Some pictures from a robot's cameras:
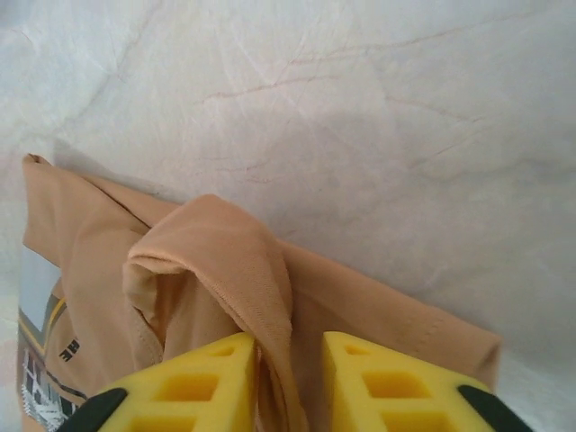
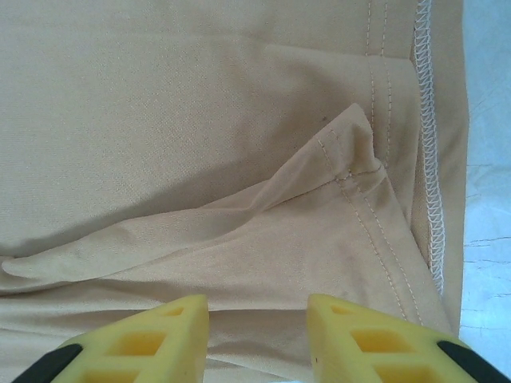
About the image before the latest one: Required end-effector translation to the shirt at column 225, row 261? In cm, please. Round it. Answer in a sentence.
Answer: Relative to the gripper's fingertips, the shirt at column 225, row 261 is positioned 2 centimetres to the left, 2 centimetres up and 1 centimetre forward.
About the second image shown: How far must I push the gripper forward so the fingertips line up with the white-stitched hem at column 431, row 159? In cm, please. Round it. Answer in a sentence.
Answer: Along the tool axis, the white-stitched hem at column 431, row 159 sits beyond the tool tip by 6 centimetres.
